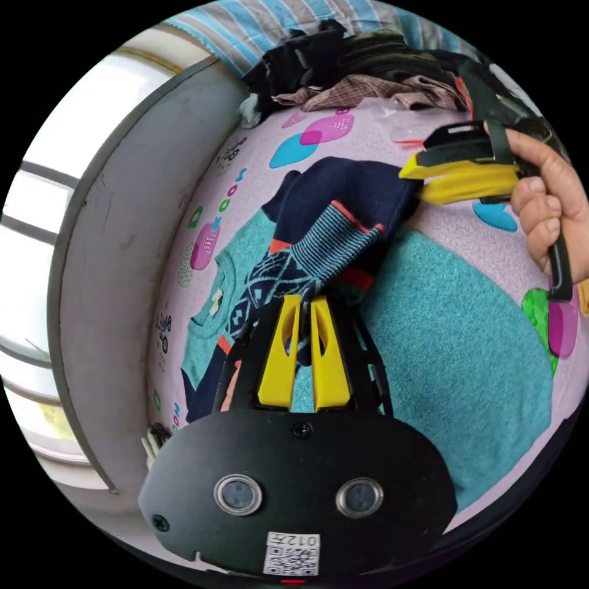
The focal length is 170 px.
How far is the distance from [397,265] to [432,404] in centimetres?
16.9

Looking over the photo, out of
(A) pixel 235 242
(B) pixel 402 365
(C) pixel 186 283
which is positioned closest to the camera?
(B) pixel 402 365

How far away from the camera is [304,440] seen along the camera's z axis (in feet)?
0.145

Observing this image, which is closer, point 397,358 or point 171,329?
point 397,358

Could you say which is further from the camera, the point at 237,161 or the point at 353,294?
the point at 237,161

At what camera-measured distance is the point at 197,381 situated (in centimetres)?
34.1

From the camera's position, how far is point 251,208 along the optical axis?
0.351 m

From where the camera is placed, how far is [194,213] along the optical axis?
53.1 centimetres

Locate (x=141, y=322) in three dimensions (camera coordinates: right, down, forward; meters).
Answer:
(-0.667, 0.097, 0.562)

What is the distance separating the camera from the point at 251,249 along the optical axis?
0.309 metres

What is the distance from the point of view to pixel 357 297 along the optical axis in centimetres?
19.7

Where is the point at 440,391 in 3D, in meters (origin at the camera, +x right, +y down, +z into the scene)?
(0.160, 0.102, 0.135)

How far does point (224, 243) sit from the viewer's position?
1.242ft

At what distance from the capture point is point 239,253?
326 millimetres

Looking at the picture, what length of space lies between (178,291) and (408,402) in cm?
61.9

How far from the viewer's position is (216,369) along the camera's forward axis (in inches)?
11.96

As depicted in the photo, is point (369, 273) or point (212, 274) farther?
point (212, 274)

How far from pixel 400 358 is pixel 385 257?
0.119 metres

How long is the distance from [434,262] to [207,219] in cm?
56.4

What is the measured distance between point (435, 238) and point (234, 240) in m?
0.350

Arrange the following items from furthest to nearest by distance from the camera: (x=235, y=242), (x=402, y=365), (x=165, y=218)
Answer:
1. (x=165, y=218)
2. (x=235, y=242)
3. (x=402, y=365)

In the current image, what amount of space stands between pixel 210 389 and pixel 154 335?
0.491 metres

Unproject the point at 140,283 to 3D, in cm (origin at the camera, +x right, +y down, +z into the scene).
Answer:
(-63.2, -6.5, 53.1)
